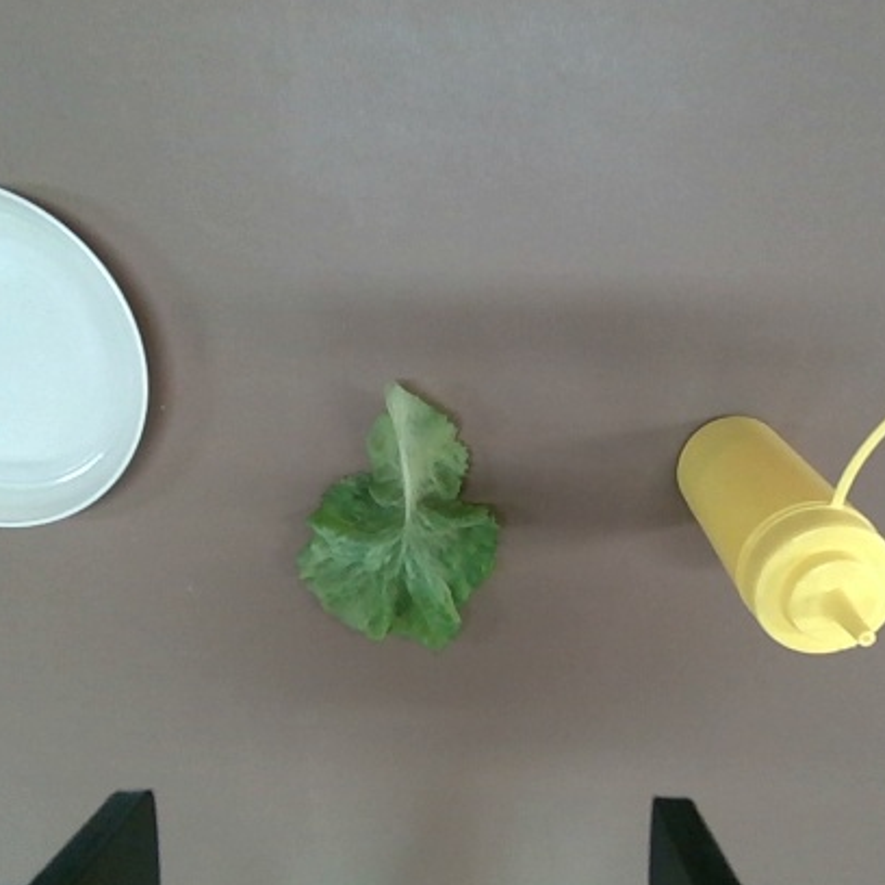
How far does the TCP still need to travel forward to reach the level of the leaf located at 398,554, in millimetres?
353
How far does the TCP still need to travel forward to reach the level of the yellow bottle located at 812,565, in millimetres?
182
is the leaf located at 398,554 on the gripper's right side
No.
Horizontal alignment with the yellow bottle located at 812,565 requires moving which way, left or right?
right
